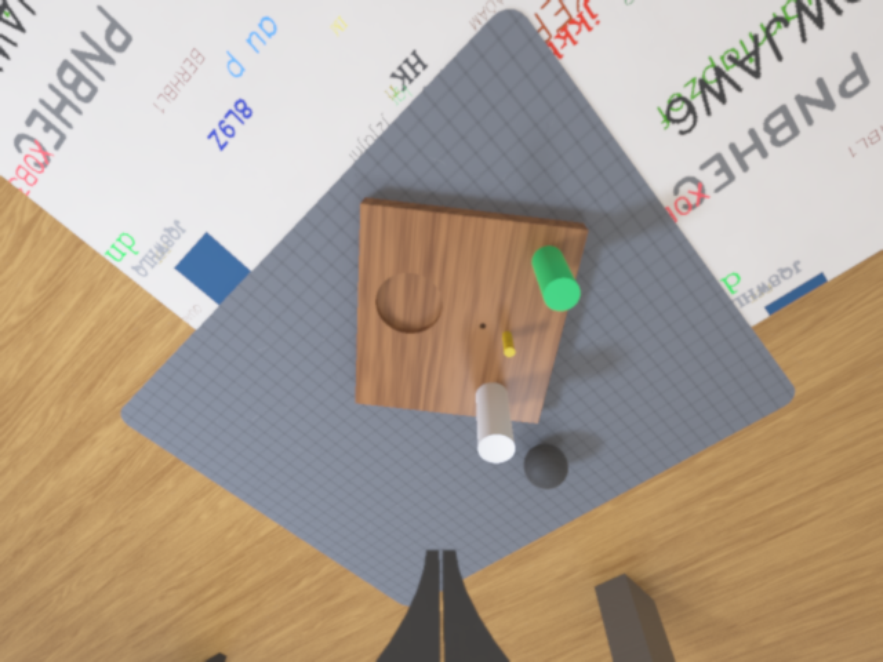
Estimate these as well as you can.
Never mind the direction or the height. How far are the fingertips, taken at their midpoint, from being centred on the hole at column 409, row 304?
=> 44 millimetres
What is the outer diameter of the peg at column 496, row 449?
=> 26 millimetres
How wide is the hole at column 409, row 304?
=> 51 millimetres
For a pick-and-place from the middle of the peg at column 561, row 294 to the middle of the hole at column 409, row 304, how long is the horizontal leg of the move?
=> 107 millimetres
